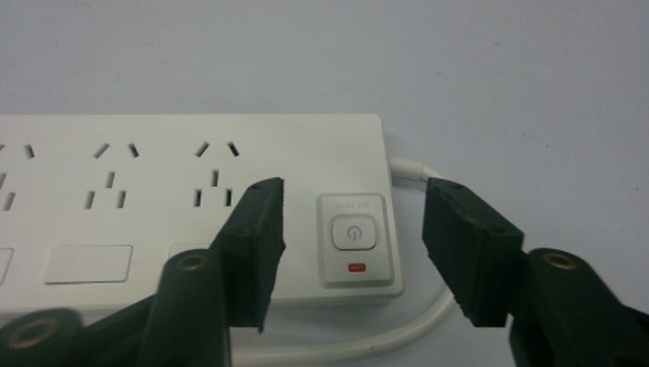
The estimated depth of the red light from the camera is 131 millimetres.
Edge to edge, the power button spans 18 millimetres.
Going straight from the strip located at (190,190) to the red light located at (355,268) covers 77 millimetres.
